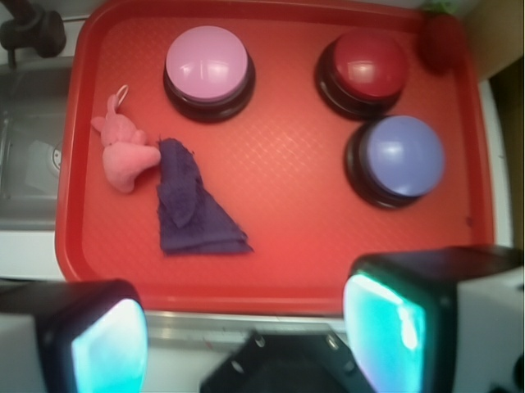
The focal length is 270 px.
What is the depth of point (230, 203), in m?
0.246
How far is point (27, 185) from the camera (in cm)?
24.8
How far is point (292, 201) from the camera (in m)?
0.249
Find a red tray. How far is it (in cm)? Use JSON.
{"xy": [271, 161], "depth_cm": 25.3}
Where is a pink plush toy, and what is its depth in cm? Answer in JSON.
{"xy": [126, 155], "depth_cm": 21.1}
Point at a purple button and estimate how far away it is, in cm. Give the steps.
Position in the image: (207, 59)
Edge pixels: (166, 64), (247, 64)
Size in the image = 247 - 166 = 81 px
True size ~ 7.1 cm
Depth = focal length * true size / size in the image = 270 * 7.1 / 81 = 23.7 cm
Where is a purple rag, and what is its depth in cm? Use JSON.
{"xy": [195, 225], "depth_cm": 23.0}
